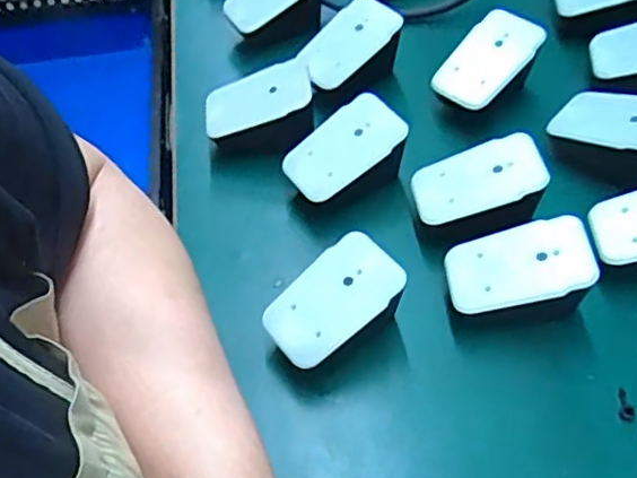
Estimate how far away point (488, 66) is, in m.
0.412
